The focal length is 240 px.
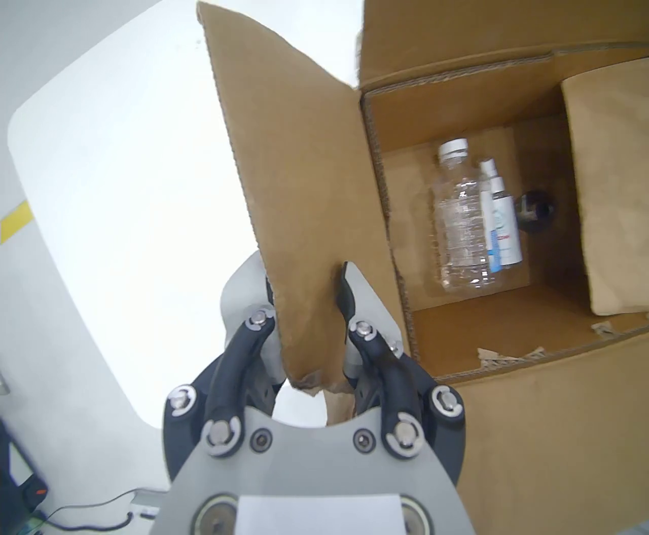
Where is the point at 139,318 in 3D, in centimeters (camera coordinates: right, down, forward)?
(-27.0, 7.5, 36.3)

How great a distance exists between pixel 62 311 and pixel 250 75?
145.6cm

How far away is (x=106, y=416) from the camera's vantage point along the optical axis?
107.1 cm

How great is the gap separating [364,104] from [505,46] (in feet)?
0.322

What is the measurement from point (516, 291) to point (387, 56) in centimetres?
31.6

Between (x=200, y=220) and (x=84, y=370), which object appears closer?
(x=200, y=220)

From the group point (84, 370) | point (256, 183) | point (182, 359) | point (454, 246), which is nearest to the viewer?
point (256, 183)

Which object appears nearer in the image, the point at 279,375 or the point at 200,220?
the point at 279,375

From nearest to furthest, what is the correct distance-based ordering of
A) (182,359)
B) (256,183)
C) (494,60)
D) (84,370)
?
(256,183)
(494,60)
(182,359)
(84,370)

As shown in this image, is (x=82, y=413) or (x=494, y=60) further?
(x=82, y=413)

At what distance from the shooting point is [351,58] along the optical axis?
1.002ft

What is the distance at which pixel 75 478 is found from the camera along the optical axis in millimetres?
1132

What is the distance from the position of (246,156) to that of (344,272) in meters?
0.066

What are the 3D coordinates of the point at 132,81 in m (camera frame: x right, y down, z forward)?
(-0.260, -0.267, 0.319)

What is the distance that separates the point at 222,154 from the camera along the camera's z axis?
0.322 metres

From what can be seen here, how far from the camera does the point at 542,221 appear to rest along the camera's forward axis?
0.285 metres

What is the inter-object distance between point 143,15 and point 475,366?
1.943 ft

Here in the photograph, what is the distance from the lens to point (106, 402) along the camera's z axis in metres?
1.060

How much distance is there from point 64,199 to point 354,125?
0.451m

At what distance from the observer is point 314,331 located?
11.0cm

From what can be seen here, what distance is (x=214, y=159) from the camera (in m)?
0.324

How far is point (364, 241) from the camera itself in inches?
6.06

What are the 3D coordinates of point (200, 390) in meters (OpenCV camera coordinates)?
(-0.035, 0.037, 0.072)
